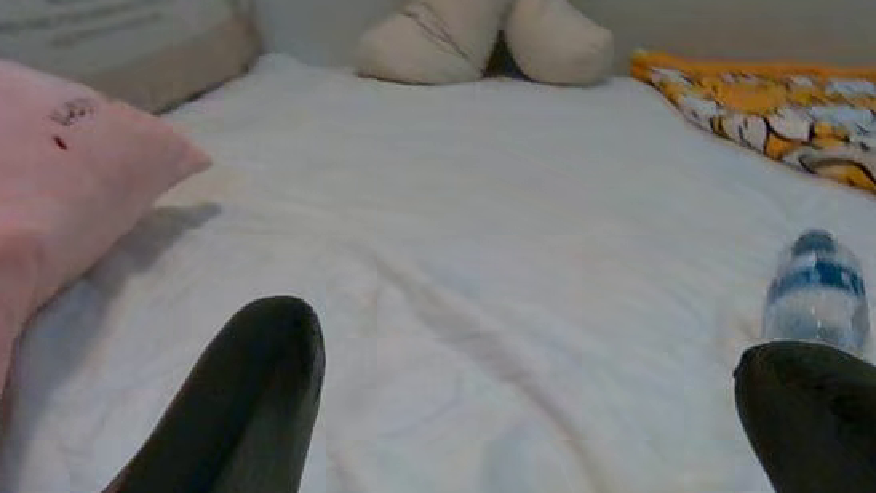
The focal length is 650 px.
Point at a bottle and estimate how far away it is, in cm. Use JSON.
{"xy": [819, 292], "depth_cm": 41.1}
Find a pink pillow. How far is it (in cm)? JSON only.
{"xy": [69, 164], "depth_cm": 40.3}
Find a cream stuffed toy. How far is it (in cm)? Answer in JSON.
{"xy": [445, 52], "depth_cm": 114.3}
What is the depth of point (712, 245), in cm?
57.7
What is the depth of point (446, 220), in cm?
60.3
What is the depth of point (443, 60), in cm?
114.2
